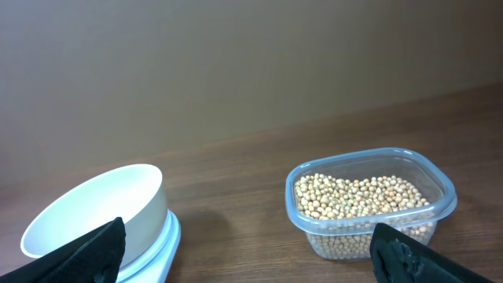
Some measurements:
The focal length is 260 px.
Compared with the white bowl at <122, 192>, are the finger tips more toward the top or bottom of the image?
bottom
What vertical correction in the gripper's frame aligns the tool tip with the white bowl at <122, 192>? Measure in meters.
down by 0.165m
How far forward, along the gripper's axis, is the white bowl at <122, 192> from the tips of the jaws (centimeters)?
about 25.1cm
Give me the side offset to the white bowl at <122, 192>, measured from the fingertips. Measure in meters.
left by 0.197m
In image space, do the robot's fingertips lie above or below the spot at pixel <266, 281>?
above
